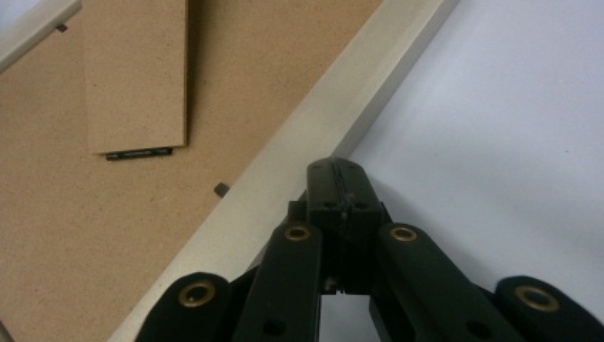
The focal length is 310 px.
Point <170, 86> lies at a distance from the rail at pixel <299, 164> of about 7.1 centimeters.
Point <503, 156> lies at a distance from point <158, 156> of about 13.6 centimeters.
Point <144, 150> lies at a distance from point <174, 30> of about 5.1 centimeters.
